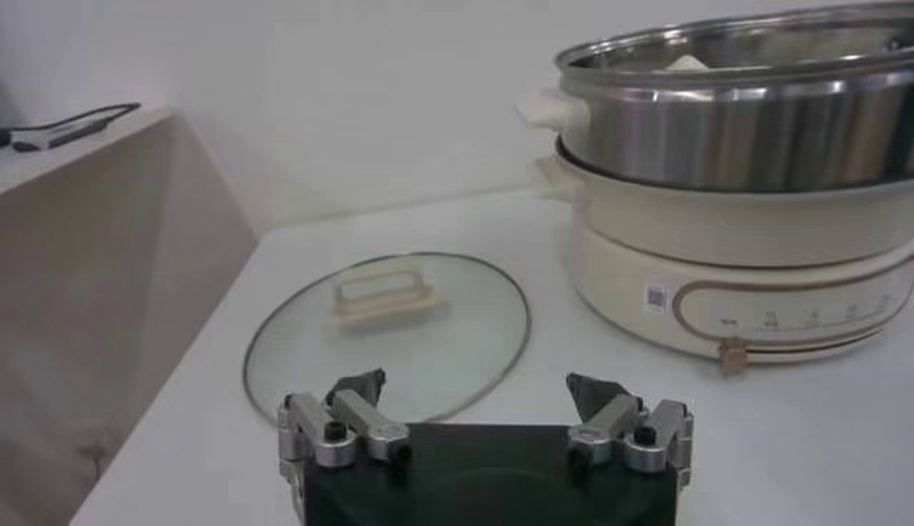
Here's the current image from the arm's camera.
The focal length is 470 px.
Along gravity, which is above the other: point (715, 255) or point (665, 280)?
Point (715, 255).
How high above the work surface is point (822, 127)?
18.9 centimeters.
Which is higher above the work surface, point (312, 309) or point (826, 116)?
Point (826, 116).
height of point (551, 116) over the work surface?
19.0 centimeters.
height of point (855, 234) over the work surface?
11.6 centimeters.
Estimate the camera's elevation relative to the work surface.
28.6 centimeters.
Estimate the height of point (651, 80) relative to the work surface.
21.7 centimeters.
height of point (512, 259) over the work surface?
0.0 centimeters.
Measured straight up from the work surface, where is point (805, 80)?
21.5 centimeters.
